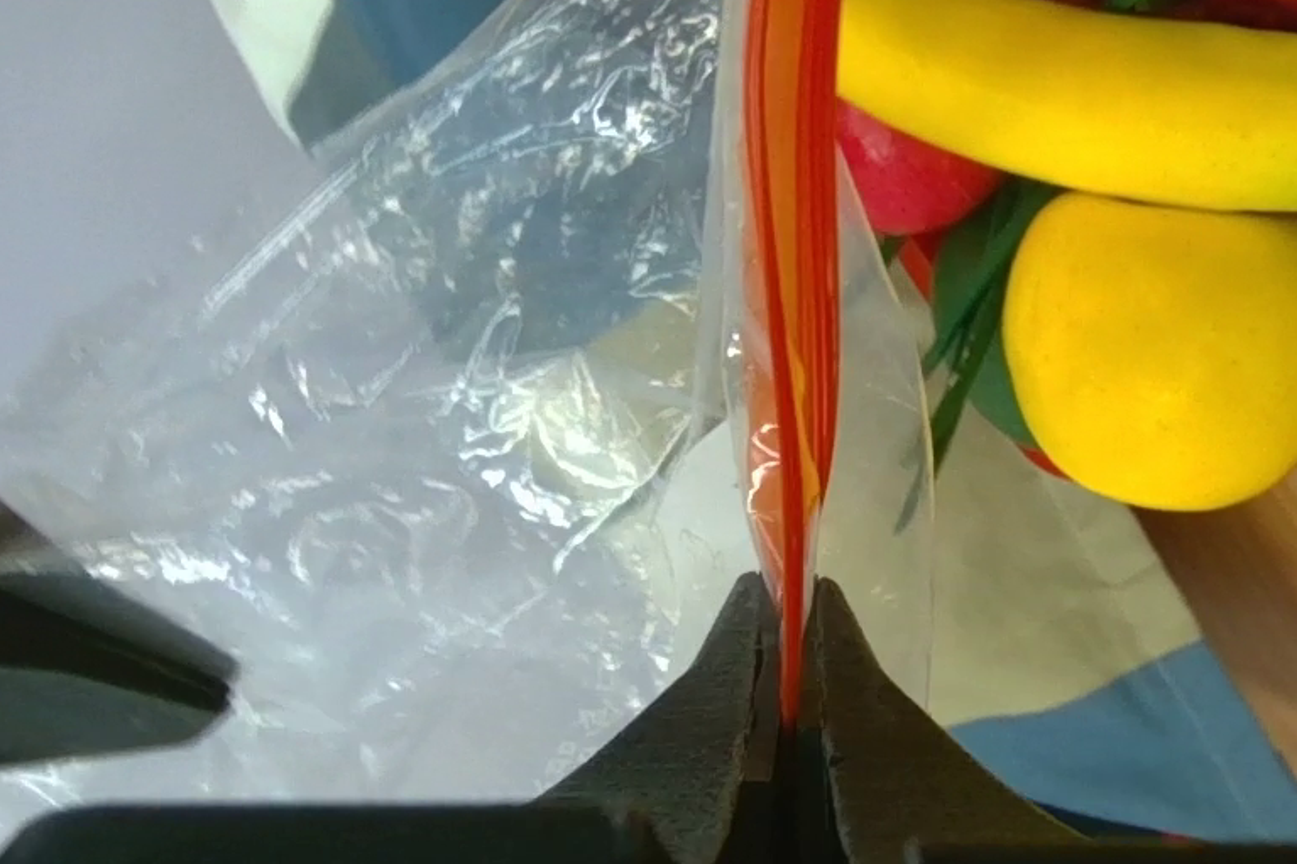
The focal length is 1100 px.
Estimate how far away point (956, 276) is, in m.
0.317
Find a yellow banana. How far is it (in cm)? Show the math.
Pixel: (1125, 90)
Opposite edges: (1134, 199), (1179, 21)
Size in the image = √((1179 - 1134)² + (199 - 21)²) = 184 px
True size ≈ 3.5 cm
Distance from the camera = focal length · true size / size in the image = 1100 · 3.5 / 184 = 20.9 cm
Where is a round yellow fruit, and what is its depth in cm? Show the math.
Pixel: (1176, 347)
Opposite edges: (1164, 509), (1194, 211)
Size in the image = √((1194 - 1164)² + (509 - 211)²) = 300 px
True size ≈ 6.6 cm
Distance from the camera = focal length · true size / size in the image = 1100 · 6.6 / 300 = 24.2 cm
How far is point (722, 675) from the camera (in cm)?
10.3
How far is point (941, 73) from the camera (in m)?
0.235
